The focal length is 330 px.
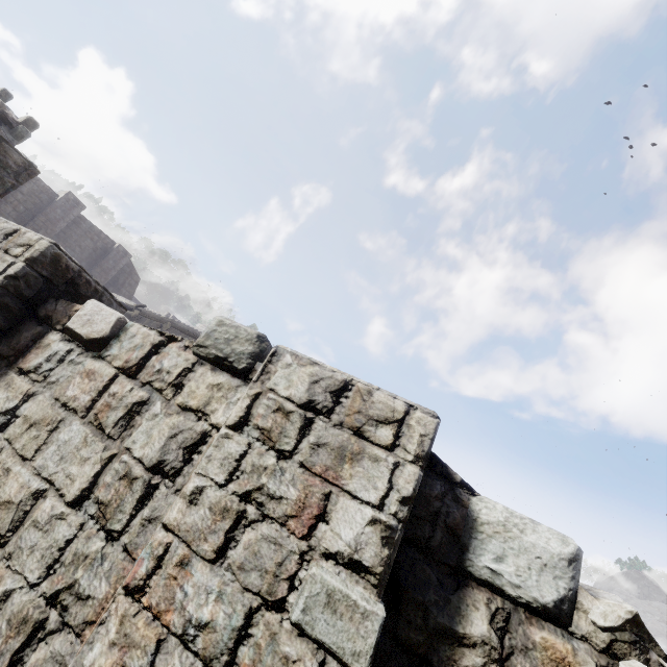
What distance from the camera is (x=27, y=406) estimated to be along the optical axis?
2.99 meters

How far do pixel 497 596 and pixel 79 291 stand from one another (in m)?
4.94

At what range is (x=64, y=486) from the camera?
257 cm

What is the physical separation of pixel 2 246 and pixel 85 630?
383 centimetres

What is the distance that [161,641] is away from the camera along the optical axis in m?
1.68

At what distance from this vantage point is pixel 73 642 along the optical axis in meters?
2.05

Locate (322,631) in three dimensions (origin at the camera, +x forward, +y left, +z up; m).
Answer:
(1.62, 0.05, -1.44)

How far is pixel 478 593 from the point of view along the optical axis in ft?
6.38

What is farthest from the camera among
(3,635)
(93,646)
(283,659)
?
(3,635)

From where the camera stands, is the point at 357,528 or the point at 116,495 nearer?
the point at 357,528

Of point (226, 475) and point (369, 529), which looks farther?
point (226, 475)

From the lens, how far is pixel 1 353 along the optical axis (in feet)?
11.0

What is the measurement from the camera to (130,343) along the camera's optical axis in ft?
10.6

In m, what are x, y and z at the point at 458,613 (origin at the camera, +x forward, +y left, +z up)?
(1.91, -0.71, -1.60)

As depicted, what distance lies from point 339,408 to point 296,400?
0.98 ft

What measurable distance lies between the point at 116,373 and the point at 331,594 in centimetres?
260

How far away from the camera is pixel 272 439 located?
216 centimetres

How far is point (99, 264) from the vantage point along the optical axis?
24047mm

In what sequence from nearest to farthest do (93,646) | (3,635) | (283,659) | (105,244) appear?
(283,659), (93,646), (3,635), (105,244)

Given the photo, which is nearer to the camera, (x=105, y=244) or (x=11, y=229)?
(x=11, y=229)

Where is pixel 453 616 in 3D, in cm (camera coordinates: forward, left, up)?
(190, -69, -162)

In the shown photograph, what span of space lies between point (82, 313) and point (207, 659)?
10.5 ft

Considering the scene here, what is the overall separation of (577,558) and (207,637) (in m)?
2.09
